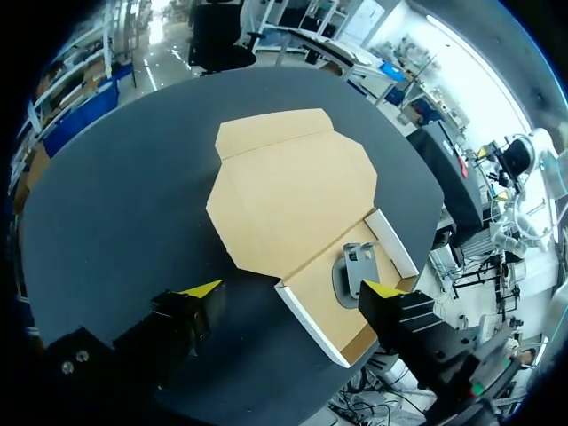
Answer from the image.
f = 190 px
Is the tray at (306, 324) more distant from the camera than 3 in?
yes

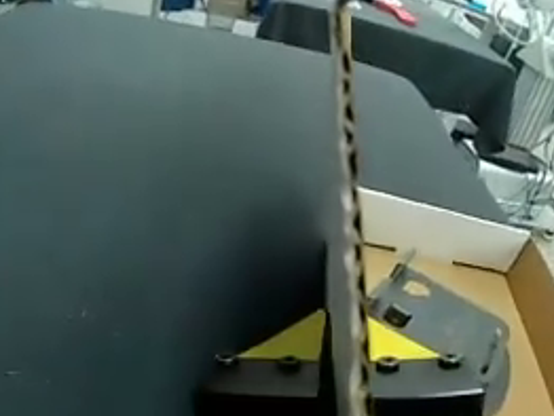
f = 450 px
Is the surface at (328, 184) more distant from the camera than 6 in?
yes

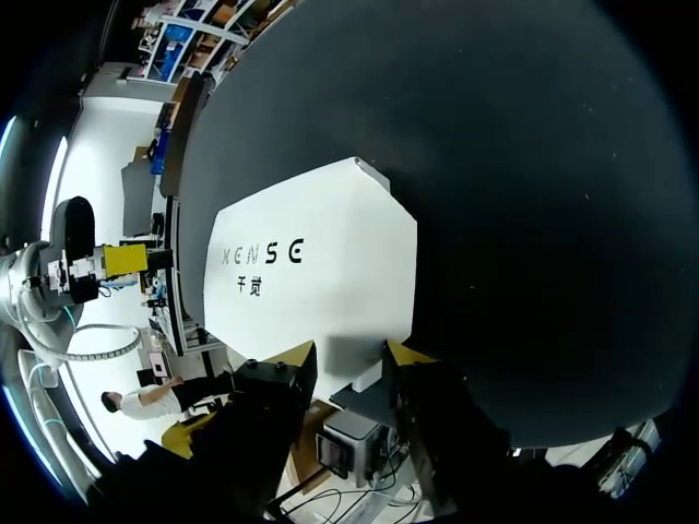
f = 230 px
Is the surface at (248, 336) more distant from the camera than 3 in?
yes

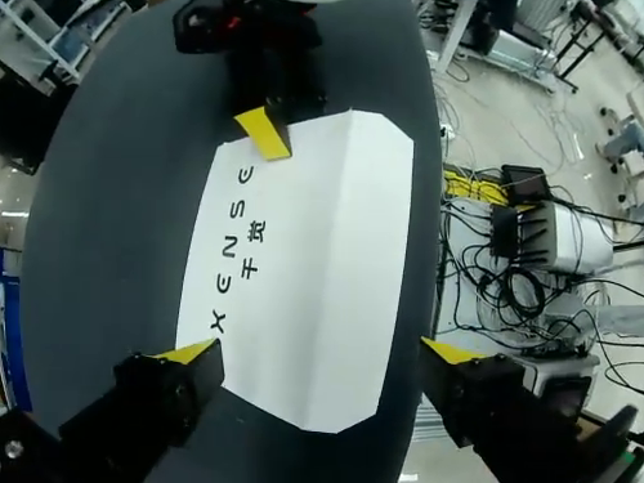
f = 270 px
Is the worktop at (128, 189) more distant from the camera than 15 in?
no

